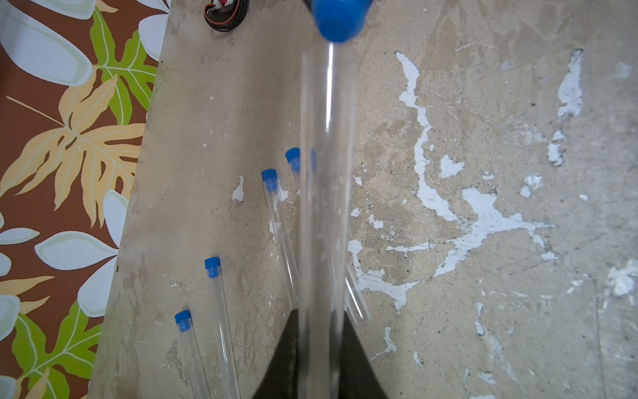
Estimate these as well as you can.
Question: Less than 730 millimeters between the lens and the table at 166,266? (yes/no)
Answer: yes

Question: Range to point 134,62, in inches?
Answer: 18.0 inches

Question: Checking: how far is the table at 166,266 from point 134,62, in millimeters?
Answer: 404 millimeters

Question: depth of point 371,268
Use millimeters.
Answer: 181 millimeters

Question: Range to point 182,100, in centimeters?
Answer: 39.1 centimeters

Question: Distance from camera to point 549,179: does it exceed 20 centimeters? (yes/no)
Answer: no

